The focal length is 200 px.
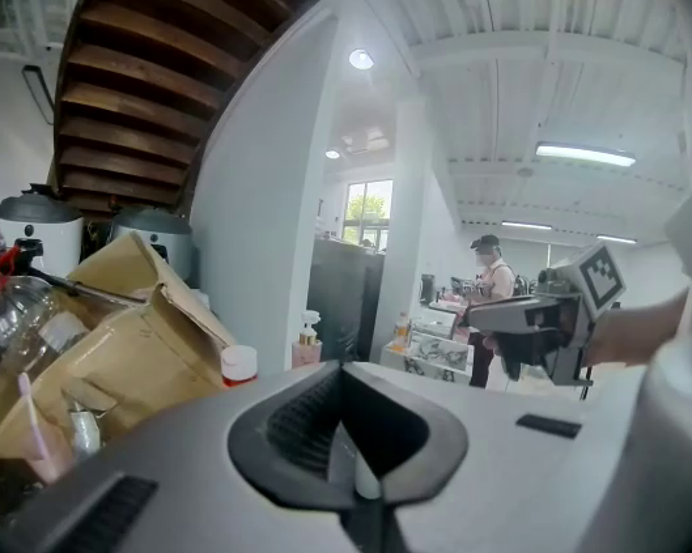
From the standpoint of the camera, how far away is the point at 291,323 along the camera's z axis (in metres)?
0.766

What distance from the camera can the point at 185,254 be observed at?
3.398ft

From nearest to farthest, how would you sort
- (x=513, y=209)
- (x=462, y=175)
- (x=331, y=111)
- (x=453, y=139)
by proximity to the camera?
1. (x=331, y=111)
2. (x=453, y=139)
3. (x=462, y=175)
4. (x=513, y=209)

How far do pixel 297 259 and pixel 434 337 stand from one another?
1065 millimetres

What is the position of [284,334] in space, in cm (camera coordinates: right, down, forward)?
(-25.0, 23.7, 77.0)

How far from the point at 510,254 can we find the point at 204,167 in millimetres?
6786

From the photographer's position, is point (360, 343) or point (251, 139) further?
point (360, 343)

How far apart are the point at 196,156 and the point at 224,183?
22.64 inches

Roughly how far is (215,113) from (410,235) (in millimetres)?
1710

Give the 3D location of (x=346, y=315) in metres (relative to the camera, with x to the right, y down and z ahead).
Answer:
(0.000, 0.239, 1.183)

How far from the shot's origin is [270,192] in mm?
831

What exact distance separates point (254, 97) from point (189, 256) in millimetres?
1232

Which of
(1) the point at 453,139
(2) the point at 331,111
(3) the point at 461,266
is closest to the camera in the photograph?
(2) the point at 331,111

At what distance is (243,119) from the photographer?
1084 millimetres

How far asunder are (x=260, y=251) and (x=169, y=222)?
705 mm

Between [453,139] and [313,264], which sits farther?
[453,139]

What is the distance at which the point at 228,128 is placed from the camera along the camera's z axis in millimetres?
1252

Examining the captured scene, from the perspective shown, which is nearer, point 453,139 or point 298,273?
point 298,273

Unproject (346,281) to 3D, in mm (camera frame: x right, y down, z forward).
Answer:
(0, 31, 1150)

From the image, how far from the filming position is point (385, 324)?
57.47 inches

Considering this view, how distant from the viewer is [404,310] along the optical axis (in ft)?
4.514

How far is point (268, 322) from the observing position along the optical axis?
83.2cm

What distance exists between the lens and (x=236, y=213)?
1.033 meters
